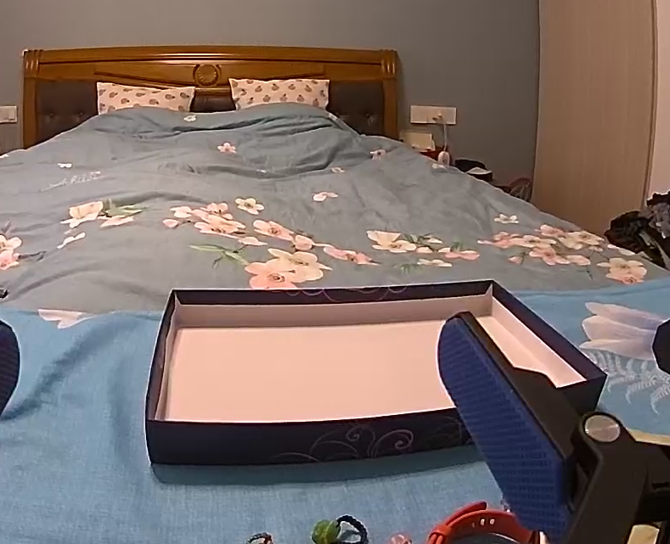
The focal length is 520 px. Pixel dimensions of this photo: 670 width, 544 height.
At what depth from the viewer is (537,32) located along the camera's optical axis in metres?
2.52

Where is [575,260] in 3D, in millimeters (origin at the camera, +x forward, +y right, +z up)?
(925, 460, 2)

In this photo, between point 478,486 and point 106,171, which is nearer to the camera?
point 478,486

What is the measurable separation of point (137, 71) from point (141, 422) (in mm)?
2207

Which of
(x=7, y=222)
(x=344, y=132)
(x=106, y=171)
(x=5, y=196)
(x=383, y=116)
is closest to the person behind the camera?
(x=7, y=222)

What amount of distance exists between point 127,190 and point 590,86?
2156 mm

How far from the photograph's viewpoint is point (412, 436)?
30.0cm

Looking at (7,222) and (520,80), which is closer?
(7,222)

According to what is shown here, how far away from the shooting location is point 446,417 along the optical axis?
30.1 centimetres

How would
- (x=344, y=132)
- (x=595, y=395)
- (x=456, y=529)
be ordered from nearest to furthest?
(x=456, y=529) → (x=595, y=395) → (x=344, y=132)

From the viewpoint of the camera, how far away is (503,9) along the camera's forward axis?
2438mm

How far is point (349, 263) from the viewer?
0.81m

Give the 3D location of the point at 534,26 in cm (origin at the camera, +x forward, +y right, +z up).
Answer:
(250.1, 115.6, 125.9)

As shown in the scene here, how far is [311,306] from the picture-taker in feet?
1.50

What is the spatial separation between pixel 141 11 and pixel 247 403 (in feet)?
7.70

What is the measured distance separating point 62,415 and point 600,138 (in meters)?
2.45

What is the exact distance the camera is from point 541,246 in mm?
995

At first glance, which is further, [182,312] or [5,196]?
[5,196]

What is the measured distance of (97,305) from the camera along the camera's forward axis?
57.4 cm

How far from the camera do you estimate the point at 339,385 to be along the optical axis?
0.37 m

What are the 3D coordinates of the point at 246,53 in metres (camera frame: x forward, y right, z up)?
(2.213, -0.386, 0.995)

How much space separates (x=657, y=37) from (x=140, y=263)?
2111mm

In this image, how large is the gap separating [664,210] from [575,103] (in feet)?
3.17
